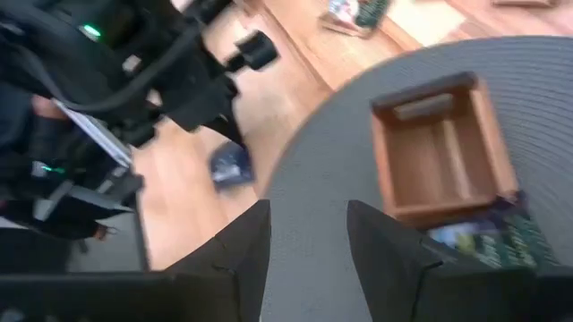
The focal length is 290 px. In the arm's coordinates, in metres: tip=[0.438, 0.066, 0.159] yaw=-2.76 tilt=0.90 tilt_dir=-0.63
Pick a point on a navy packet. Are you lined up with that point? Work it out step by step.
Navy packet: at (229, 167)
Where the gripper would land if lowered straight down: (406, 245)
Offset right in the picture ≈ -0.185 m
Offset up in the picture ≈ 0.099 m
Picture right, in the arm's axes = (cos(yaw), sin(yaw)) = (cos(-2.76), sin(-2.76)) = (-0.928, -0.372)
Picture up, in the arm's axes = (-sin(yaw), cos(yaw)) = (0.372, -0.928)
Move = offset right * picture right + offset up * picture up = -0.185 * (-0.928, -0.372) + 0.099 * (0.372, -0.928) = (0.209, -0.023) m
Goal = tip + move = (0.438, 0.066) + (0.209, -0.023) = (0.647, 0.043) m
Length of the move = sqrt(0.209^2 + (-0.023)^2) = 0.210 m
Lined up (within 0.02 m)? 0.210 >= 0.02, so no
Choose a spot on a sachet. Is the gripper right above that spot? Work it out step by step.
Sachet: at (492, 234)
Where the gripper would land if lowered straight down: (406, 245)
Offset right in the picture ≈ 0.058 m
Offset up in the picture ≈ 0.000 m
Picture right, in the arm's axes = (cos(yaw), sin(yaw)) = (cos(-2.76), sin(-2.76)) = (-0.928, -0.372)
Picture up, in the arm's axes = (-sin(yaw), cos(yaw)) = (0.372, -0.928)
Move = offset right * picture right + offset up * picture up = 0.058 * (-0.928, -0.372) + 0.000 * (0.372, -0.928) = (-0.054, -0.022) m
Goal = tip + move = (0.438, 0.066) + (-0.054, -0.022) = (0.384, 0.044) m
Length of the move = sqrt((-0.054)^2 + (-0.022)^2) = 0.058 m
Lined up (within 0.02 m)? 0.058 >= 0.02, so no
